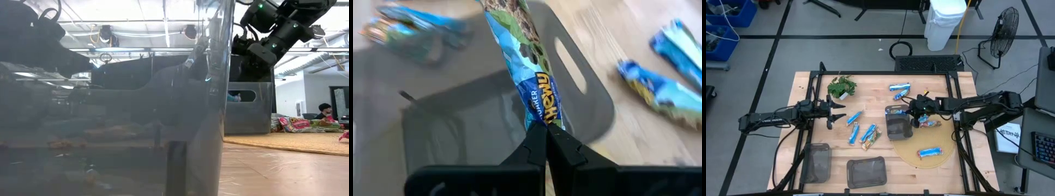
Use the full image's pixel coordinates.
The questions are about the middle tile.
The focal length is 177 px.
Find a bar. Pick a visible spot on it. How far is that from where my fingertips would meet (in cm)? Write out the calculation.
Where the fingertips would meet: pixel (545, 129), depth ≈ 10.9 cm
Bar: pixel (540, 121), depth ≈ 9.9 cm
Ahead = object depth - fingertip depth = 9.9 - 10.9 = -1.0 cm
Right of the fingertips ≈ -0.3 cm
Down from the fingertips ≈ -0.6 cm
Straight-line distance = √(ahead² + right² + down²) = √((-1.0)² + (-0.3)² + (-0.6)²) = 1.2 cm
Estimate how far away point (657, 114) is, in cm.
19.3
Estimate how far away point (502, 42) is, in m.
0.104
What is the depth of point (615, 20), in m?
0.248
